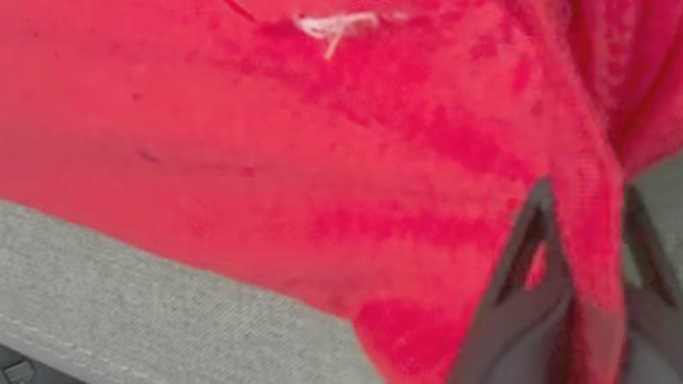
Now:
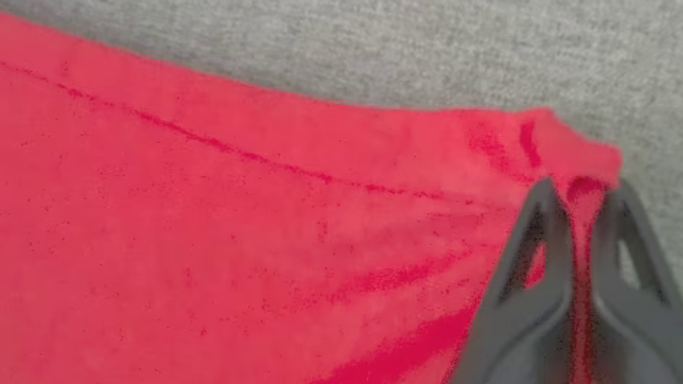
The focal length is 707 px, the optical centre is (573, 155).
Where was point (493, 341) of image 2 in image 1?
on the gripper
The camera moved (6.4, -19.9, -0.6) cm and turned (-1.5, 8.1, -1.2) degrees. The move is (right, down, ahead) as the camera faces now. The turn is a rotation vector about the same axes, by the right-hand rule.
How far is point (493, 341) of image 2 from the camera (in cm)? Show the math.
Same point in image 1: it moves with the camera, so can't triangulate
Estimated depth: about 7.5 cm
